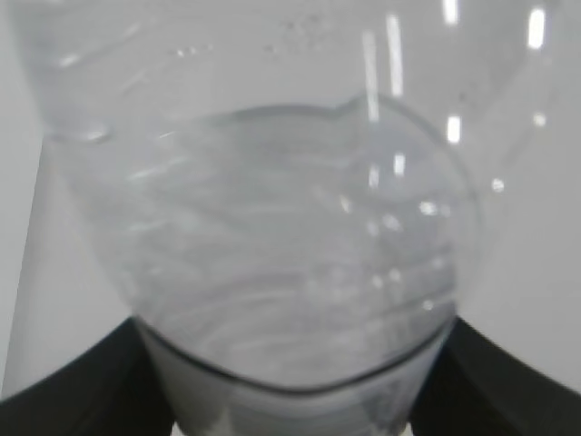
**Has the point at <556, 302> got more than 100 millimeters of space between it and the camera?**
Yes

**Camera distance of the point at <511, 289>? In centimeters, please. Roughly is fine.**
30 centimeters

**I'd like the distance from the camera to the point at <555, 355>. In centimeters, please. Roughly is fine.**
29 centimeters

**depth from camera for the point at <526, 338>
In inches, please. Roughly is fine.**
12 inches

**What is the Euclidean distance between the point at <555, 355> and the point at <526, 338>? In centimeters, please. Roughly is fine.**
2 centimeters

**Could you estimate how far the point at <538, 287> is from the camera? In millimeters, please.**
302 millimeters

